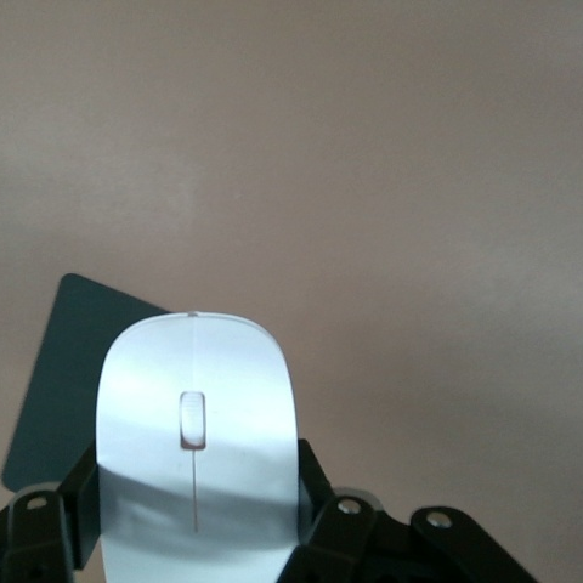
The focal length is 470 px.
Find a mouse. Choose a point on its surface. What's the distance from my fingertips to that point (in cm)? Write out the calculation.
Where the fingertips would meet: at (201, 474), depth ≈ 16.4 cm
Mouse: at (196, 424), depth ≈ 13.2 cm
Ahead = object depth - fingertip depth = 13.2 - 16.4 = -3.2 cm
Right of the fingertips ≈ 0.1 cm
Down from the fingertips ≈ -2.6 cm
Straight-line distance = √(ahead² + right² + down²) = √((-3.2)² + 0.1² + (-2.6)²) = 4.1 cm
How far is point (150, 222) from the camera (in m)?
0.38
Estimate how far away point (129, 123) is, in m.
0.37
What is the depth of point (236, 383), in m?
0.13
